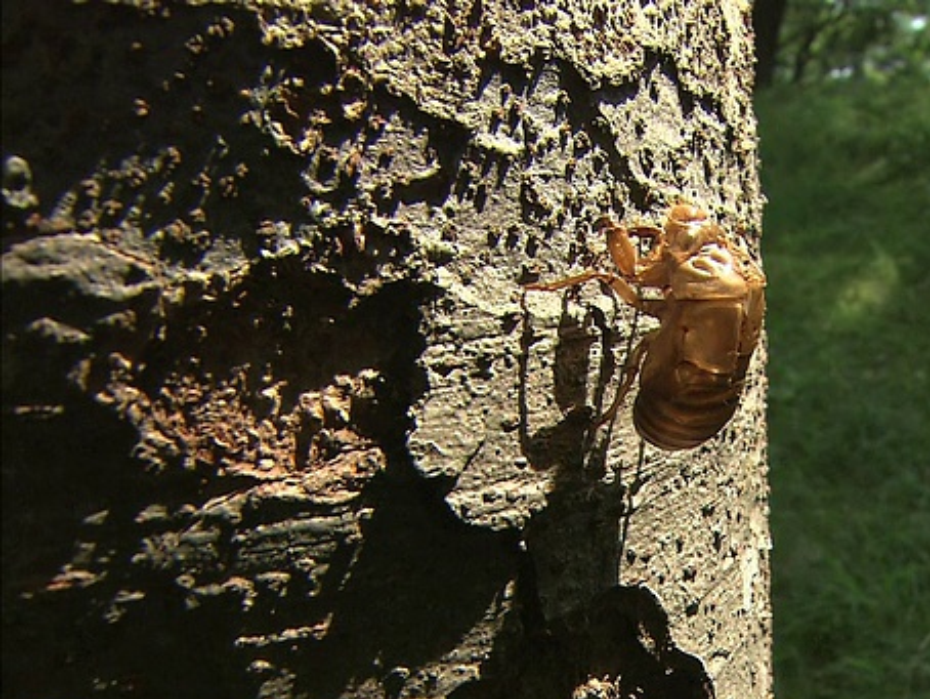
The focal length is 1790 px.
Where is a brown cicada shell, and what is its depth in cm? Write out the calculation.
Position in the image: (687, 324)
Edges: (677, 206), (691, 447)
Size in pixels = sqrt((691 - 677)^2 + (447 - 206)^2) = 241 px
True size ≈ 3.0 cm
Depth = focal length * true size / size in pixels = 1790 * 3.0 / 241 = 22.3 cm
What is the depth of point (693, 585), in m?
0.206
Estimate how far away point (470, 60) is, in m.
0.176
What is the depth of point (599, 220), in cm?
19.2
